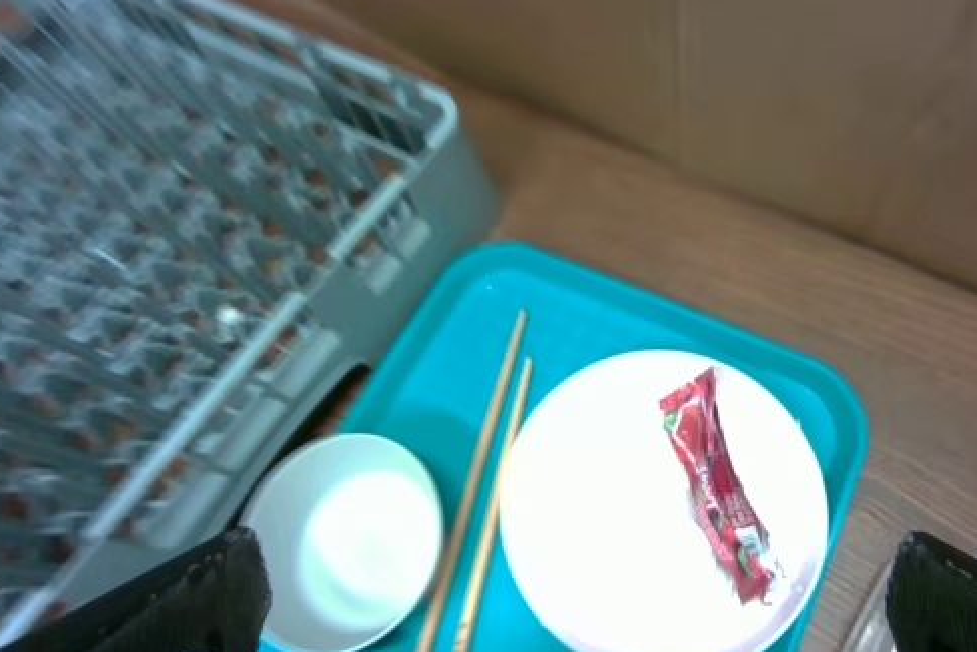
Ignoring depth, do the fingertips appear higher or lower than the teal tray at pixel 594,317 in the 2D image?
Lower
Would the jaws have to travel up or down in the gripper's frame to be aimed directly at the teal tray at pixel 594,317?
Down
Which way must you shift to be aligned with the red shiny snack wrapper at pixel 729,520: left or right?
Right
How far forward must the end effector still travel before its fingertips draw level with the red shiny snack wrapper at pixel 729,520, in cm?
Around 22.4 centimeters
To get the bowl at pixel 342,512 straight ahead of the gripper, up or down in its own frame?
Down
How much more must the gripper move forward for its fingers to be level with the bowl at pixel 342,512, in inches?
Around 10.0 inches
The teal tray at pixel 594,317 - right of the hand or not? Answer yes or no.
Yes
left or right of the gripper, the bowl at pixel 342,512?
Left
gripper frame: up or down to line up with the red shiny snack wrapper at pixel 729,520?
Down
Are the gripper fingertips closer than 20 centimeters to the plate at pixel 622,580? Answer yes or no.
No
